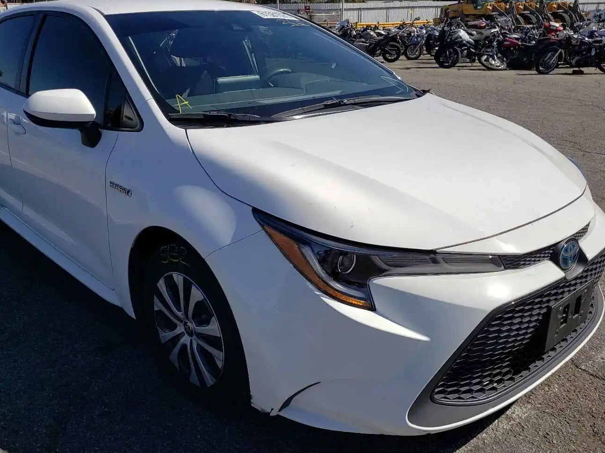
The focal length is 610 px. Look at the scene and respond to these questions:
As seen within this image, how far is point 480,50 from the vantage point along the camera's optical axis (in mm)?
16859

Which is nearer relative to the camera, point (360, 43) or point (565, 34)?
point (565, 34)

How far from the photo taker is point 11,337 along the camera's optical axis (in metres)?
3.18

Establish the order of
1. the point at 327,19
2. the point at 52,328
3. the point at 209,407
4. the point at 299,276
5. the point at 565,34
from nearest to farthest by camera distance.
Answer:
the point at 299,276 < the point at 209,407 < the point at 52,328 < the point at 565,34 < the point at 327,19

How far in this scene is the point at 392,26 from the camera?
27997 mm

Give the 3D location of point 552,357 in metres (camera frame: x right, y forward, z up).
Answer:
(0.93, 2.29, -0.49)

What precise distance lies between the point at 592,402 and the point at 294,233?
161 cm

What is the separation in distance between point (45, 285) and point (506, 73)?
14.3 metres

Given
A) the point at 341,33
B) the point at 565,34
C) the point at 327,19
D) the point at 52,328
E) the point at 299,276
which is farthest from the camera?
the point at 327,19

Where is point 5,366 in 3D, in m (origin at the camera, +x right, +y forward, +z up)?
(-1.44, 2.91, -0.68)

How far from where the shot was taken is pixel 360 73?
11.4 feet

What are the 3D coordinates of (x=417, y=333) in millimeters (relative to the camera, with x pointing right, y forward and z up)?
(355, 1880, -331)

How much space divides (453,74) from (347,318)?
1462 centimetres

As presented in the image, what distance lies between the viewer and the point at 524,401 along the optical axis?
2.66m

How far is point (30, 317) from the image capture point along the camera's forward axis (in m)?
3.37

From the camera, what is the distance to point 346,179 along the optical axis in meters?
2.16

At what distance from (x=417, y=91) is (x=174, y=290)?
6.34ft

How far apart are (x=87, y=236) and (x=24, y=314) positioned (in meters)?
0.84

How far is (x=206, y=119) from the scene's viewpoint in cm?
257

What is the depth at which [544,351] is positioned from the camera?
222 centimetres

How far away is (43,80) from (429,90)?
221 centimetres

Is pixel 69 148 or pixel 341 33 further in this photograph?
pixel 341 33

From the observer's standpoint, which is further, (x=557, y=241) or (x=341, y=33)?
(x=341, y=33)
